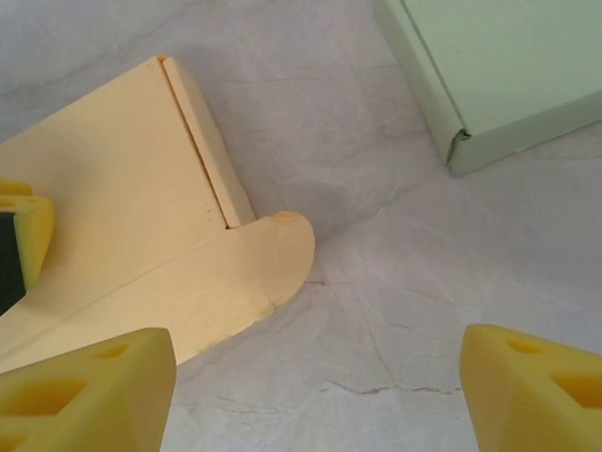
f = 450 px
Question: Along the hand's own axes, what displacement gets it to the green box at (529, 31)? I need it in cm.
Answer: Move 9.2 centimetres to the right, 4.6 centimetres up and 13.1 centimetres forward.

